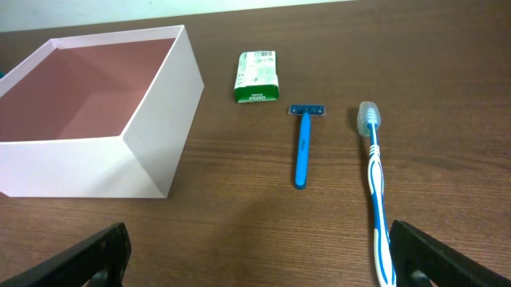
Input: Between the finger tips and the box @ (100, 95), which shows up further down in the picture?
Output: The finger tips.
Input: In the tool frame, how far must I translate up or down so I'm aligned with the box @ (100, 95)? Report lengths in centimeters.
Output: Down by 3.0 centimetres.
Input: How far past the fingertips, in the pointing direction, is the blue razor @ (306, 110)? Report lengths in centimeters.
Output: Approximately 22.7 centimetres.
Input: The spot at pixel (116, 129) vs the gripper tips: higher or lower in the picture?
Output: Higher.
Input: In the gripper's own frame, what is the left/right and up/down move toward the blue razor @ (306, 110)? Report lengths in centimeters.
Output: Right by 6.2 centimetres, down by 2.3 centimetres.
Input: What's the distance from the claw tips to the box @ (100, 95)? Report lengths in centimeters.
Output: Approximately 41.1 centimetres.
